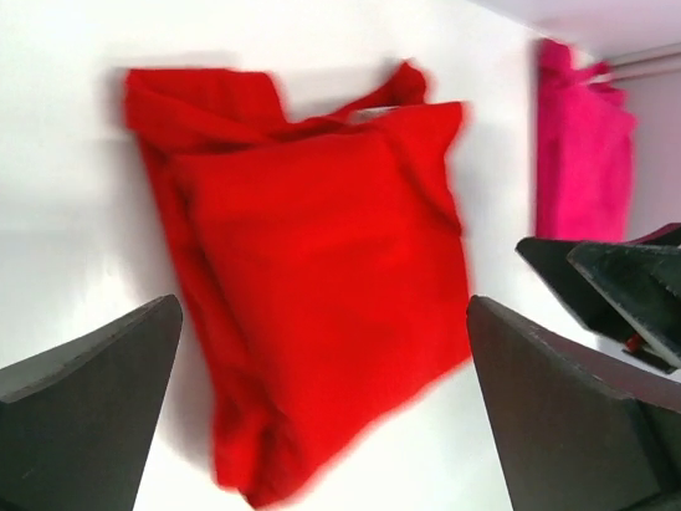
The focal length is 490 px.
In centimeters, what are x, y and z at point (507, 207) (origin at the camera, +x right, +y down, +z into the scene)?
(15.9, -4.7, 49.9)

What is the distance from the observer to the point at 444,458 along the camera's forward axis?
0.427 m

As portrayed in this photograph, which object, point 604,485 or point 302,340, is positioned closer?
point 604,485

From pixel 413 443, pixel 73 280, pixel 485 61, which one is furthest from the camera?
pixel 485 61

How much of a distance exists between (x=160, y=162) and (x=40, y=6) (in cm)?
7.1

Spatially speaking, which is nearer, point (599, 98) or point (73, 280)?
point (73, 280)

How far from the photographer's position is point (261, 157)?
0.704 ft

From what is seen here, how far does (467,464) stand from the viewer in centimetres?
45.7

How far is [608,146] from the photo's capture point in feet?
2.037

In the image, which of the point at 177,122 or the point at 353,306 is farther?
the point at 353,306

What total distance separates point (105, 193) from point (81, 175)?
1.1 cm

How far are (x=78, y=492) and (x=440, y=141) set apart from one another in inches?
10.28

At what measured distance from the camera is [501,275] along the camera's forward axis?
49.4 cm

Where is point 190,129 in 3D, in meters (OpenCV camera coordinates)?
(-0.064, -0.053, 0.210)

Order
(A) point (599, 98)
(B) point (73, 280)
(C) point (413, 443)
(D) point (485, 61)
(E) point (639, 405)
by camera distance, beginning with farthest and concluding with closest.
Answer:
(A) point (599, 98)
(D) point (485, 61)
(C) point (413, 443)
(B) point (73, 280)
(E) point (639, 405)

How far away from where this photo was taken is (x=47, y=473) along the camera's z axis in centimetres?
8.3

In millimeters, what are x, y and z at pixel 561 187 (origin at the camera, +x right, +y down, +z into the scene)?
(227, -71, 535)

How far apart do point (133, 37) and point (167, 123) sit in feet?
0.144

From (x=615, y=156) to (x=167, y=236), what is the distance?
604mm

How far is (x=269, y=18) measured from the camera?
0.270 meters

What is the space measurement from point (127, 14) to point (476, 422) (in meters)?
0.421

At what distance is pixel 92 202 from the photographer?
0.662 ft

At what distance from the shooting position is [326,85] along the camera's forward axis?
30.4 centimetres
